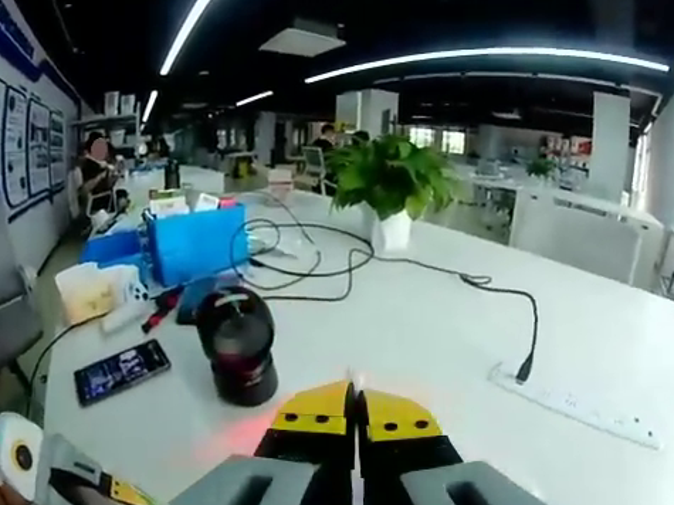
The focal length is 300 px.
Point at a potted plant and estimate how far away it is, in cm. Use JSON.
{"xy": [386, 182], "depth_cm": 72.6}
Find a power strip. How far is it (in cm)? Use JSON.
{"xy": [579, 409], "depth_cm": 27.8}
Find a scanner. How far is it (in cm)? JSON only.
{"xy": [236, 348], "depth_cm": 28.4}
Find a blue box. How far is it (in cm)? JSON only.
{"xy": [196, 243], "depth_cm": 56.0}
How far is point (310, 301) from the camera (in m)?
0.548
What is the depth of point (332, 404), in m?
0.088
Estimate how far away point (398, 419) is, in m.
0.081
